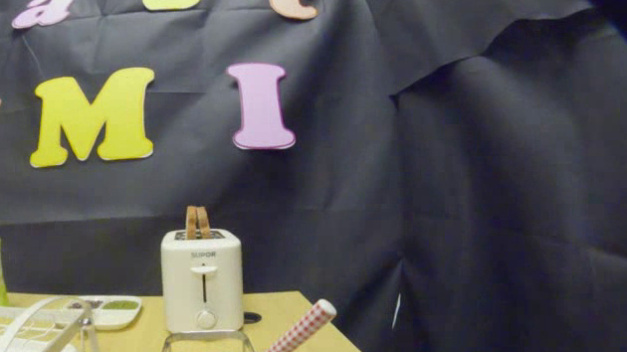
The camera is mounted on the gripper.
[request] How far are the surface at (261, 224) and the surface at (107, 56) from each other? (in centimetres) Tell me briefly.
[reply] Just about 72.2 cm.
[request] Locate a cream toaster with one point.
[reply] (203, 280)
